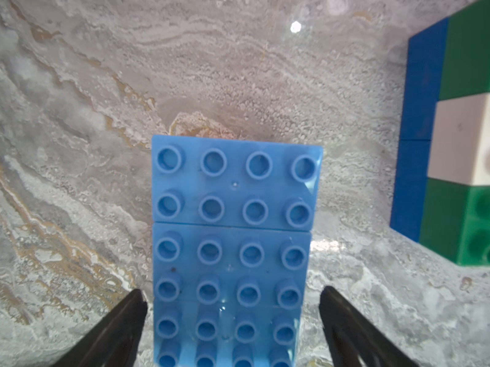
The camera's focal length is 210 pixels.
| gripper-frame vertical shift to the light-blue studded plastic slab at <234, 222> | up 40 millimetres |
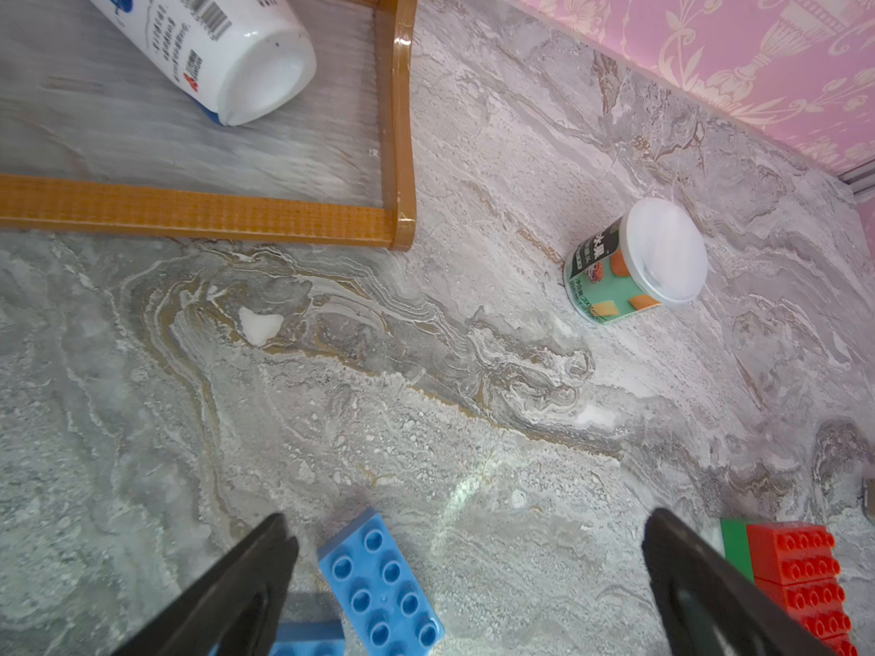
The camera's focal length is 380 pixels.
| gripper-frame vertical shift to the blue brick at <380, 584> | down 96 millimetres |
